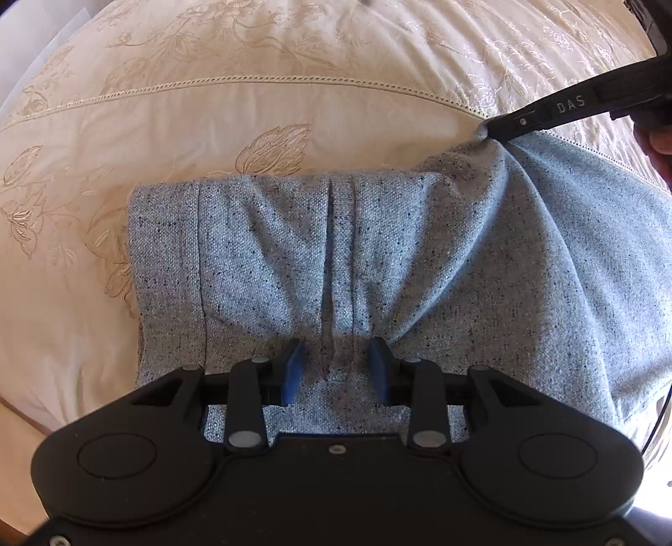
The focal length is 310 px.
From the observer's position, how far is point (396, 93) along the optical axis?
0.689 feet

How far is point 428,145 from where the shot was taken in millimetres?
200

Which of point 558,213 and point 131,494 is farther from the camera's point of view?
point 558,213

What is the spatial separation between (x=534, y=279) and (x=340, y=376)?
0.11 meters

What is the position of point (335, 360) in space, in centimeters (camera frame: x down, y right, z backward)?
(3.9, -0.2, -14.5)

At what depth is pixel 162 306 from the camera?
134mm

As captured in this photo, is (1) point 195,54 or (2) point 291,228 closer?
(2) point 291,228

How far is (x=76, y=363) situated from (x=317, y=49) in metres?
0.30

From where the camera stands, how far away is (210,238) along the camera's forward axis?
0.433ft

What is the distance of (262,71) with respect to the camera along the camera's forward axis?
0.21m

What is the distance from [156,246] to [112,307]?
7.3 centimetres

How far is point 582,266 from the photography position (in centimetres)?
16.5

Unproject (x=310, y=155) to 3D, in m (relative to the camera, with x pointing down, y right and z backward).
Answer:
(-0.078, -0.019, -0.193)

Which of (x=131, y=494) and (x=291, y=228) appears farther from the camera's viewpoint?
(x=291, y=228)

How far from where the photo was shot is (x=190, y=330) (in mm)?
137

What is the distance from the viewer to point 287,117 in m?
0.20

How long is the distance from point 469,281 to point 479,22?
336 mm

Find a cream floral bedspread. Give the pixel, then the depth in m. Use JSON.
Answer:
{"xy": [210, 109], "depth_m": 0.198}
